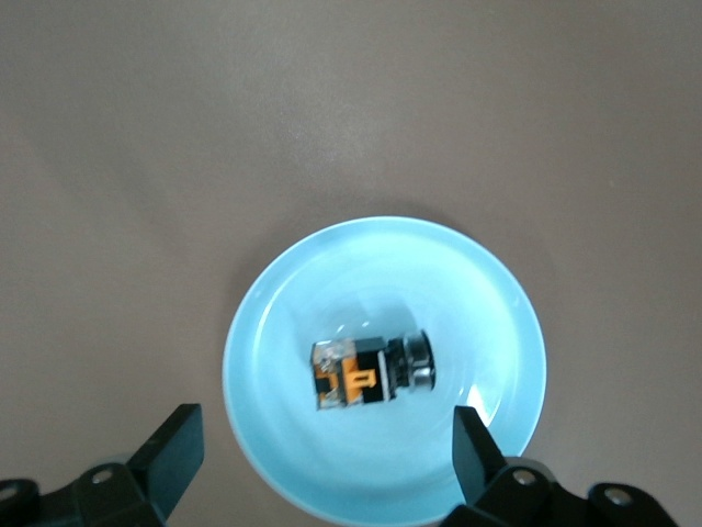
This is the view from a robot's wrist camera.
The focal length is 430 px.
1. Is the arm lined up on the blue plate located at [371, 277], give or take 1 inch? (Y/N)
N.
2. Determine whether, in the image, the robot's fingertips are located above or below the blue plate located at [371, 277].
Below.
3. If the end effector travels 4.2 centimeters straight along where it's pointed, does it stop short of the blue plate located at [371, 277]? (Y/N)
Y.
